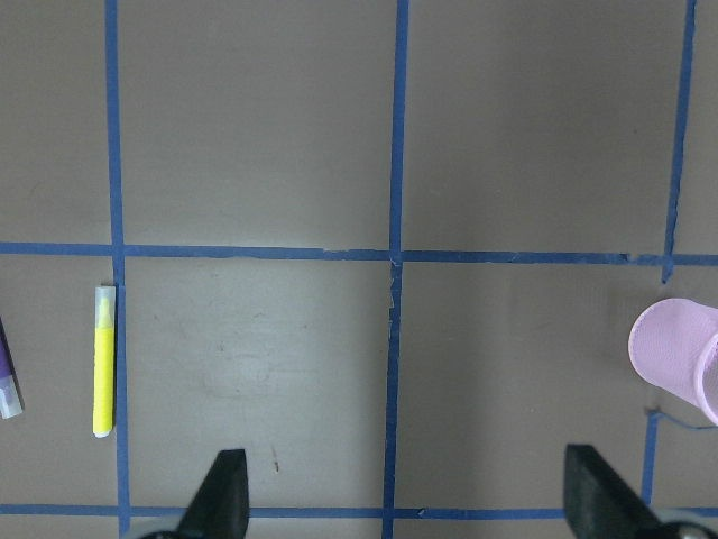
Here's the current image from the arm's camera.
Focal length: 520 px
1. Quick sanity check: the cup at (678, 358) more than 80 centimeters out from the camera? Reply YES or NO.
NO
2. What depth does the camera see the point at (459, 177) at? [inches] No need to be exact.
18 inches
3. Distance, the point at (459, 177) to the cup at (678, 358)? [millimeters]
222 millimeters
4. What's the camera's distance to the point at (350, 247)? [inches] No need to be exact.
18 inches
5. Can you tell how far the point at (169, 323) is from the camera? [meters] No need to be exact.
0.46 meters
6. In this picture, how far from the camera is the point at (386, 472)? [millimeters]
476 millimeters
